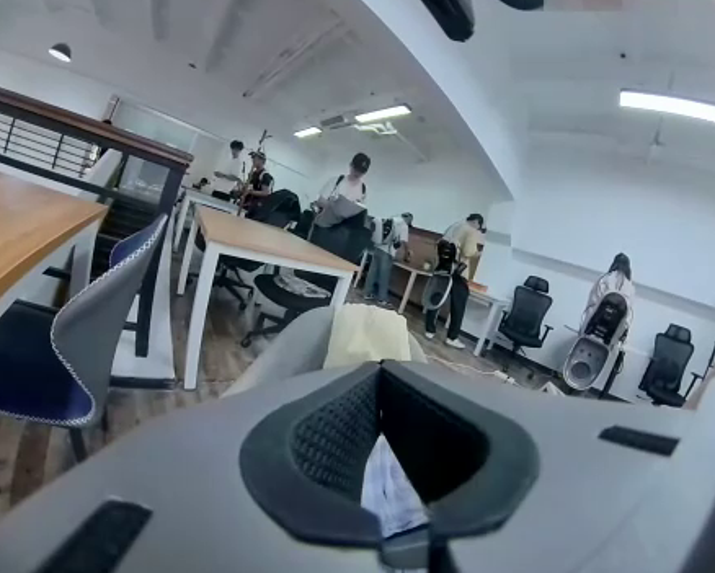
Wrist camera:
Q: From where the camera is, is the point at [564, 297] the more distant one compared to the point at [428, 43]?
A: Yep.
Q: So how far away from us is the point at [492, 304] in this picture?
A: 261 cm.
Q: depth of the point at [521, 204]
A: 278 cm.
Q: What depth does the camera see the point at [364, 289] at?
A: 375 cm.
